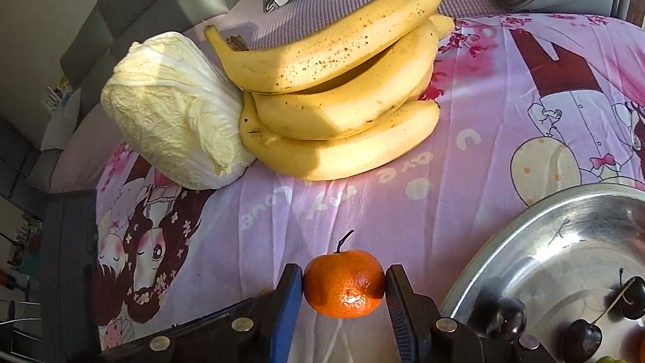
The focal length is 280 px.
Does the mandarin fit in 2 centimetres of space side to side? no
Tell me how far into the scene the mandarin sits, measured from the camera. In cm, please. 10.6
